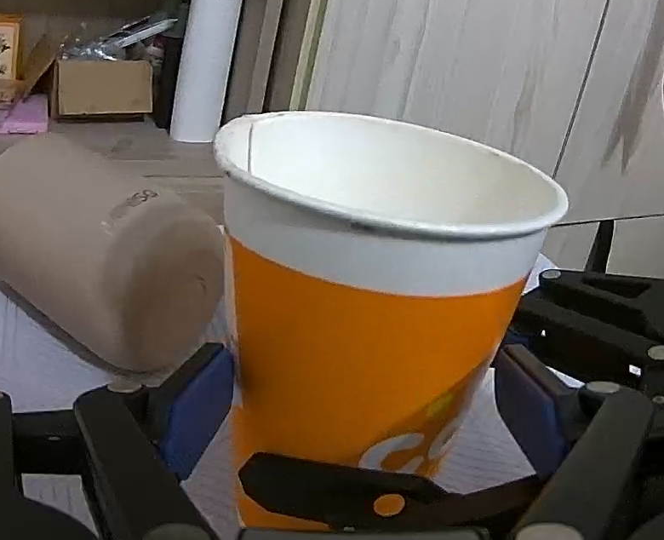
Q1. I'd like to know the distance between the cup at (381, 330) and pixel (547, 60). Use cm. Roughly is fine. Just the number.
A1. 70

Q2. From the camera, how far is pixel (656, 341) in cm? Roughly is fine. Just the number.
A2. 17

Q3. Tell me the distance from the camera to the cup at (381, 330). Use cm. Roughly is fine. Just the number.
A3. 12

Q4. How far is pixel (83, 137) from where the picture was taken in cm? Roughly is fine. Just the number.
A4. 67

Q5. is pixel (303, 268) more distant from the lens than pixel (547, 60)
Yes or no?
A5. No

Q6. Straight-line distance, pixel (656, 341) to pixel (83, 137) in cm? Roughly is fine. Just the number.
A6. 65

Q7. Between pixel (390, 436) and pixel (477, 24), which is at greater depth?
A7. pixel (477, 24)

